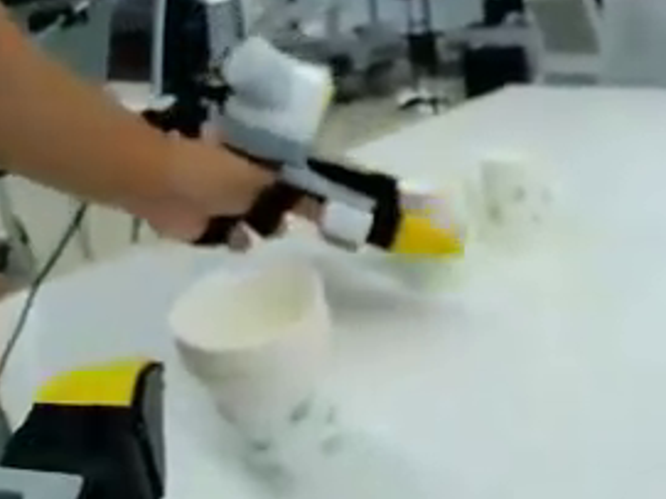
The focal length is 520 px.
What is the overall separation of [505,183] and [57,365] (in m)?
0.41

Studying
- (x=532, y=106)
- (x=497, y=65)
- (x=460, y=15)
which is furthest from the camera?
(x=460, y=15)

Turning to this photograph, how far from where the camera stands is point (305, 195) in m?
0.34

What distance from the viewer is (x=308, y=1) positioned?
5.25m

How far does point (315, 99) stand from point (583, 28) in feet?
6.56

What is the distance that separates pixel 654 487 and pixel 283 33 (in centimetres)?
579.5

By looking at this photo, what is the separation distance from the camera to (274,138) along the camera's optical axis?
0.34 meters

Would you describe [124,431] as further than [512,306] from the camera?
No

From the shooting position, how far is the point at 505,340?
1.091 ft

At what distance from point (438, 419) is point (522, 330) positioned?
0.10 m

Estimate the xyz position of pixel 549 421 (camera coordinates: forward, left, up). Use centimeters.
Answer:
(25.6, -11.0, -9.8)

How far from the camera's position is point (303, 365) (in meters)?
0.22

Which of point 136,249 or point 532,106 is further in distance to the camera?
point 532,106

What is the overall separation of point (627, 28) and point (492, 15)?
443.8 cm

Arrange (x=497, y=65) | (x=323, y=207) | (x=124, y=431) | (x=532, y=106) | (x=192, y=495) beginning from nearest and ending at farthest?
(x=124, y=431) < (x=192, y=495) < (x=323, y=207) < (x=532, y=106) < (x=497, y=65)

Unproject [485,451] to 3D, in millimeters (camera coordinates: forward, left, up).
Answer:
(251, -73, -108)

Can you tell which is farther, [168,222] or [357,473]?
[168,222]

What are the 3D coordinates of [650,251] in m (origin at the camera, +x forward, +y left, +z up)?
(0.381, -0.262, -0.011)

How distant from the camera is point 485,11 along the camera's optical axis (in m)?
4.90

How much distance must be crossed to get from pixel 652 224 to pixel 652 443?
0.28 m

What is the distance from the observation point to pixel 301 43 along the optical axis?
5.43 meters

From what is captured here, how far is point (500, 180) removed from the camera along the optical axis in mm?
414

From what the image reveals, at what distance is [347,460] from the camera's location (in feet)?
0.88
